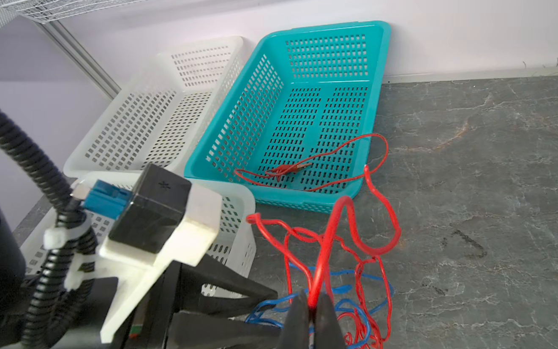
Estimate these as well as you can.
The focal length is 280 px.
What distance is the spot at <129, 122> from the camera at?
0.650 m
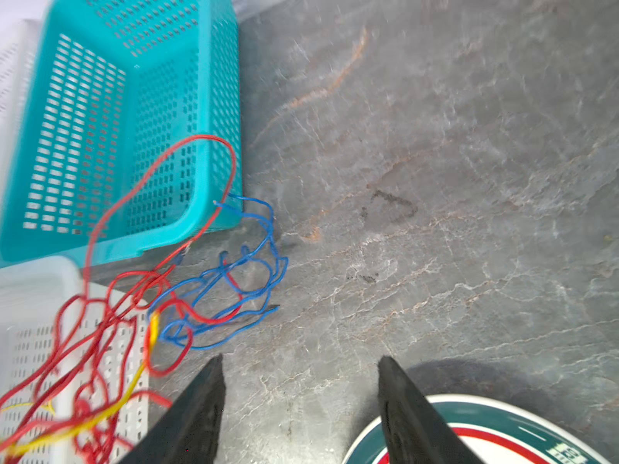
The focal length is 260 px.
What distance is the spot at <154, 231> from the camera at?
0.186 m
